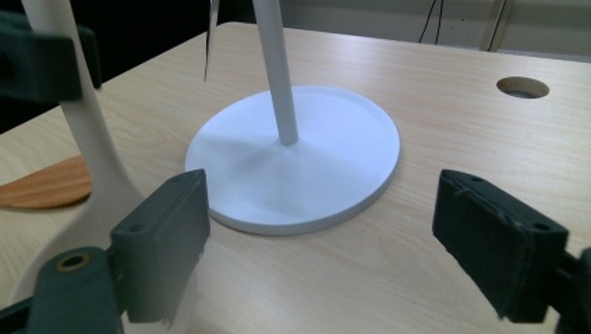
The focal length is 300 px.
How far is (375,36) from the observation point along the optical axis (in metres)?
1.424

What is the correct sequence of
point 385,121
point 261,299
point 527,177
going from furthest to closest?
1. point 385,121
2. point 527,177
3. point 261,299

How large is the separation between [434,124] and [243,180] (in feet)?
0.655

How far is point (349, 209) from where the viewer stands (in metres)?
0.230

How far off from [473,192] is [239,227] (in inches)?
7.33

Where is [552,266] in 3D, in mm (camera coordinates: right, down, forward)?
(55, 21, 64)

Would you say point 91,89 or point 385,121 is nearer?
point 91,89

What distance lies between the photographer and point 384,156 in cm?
26.6

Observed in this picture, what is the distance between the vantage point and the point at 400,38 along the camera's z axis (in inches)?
54.07

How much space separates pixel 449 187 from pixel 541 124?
0.282 metres

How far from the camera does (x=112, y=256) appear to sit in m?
0.065

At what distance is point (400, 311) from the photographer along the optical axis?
18.2cm

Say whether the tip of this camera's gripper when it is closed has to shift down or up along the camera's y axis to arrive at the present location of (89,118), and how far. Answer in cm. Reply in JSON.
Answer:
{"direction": "up", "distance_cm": 2.6}

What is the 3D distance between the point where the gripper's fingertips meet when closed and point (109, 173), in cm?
10.3

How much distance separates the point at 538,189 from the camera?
234 mm

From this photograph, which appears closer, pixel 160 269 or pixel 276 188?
pixel 160 269

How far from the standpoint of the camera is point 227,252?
227 millimetres

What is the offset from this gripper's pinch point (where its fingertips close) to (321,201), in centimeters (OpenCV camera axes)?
(1.2, 2.1, 12.6)

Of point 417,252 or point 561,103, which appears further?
point 561,103

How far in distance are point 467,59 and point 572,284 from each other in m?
0.417

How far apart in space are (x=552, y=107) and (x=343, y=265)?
0.278 meters

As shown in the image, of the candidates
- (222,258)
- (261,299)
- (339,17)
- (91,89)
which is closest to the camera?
(91,89)

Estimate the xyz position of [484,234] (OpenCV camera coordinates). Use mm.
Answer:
(48, 17, 76)

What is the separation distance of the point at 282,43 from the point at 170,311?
0.682 feet

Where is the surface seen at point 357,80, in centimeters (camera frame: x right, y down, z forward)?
(8.1, -11.3, 39.4)

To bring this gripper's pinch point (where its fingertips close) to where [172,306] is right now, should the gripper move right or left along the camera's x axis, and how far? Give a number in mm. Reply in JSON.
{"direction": "left", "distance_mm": 39}

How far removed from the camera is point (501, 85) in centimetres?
35.6
